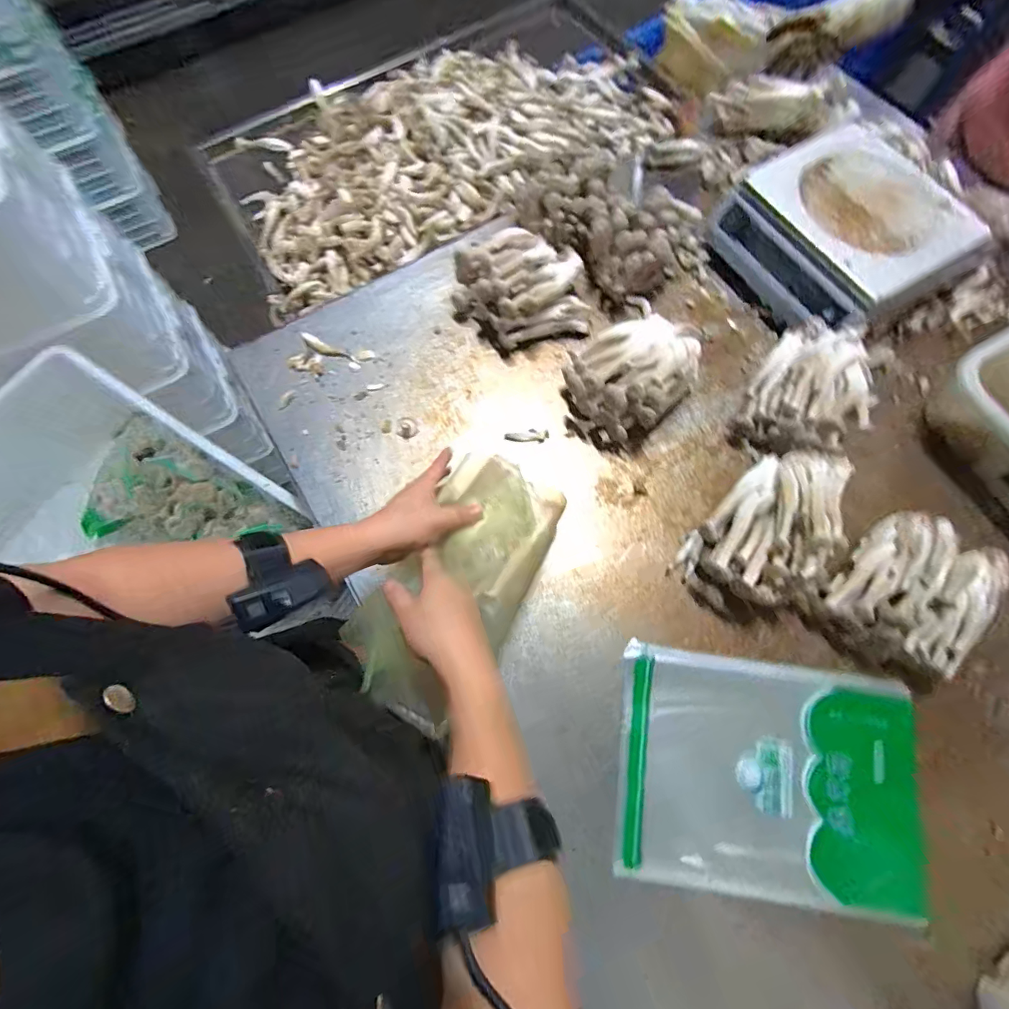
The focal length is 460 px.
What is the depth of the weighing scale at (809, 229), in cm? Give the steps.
Edges: (762, 306), (922, 167)
True size: about 30.1 cm
Size in the image = sqrt((922 - 762)^2 + (306 - 167)^2) = 212 px
Depth = focal length * true size / size in the image = 460 * 30.1 / 212 = 65.3 cm
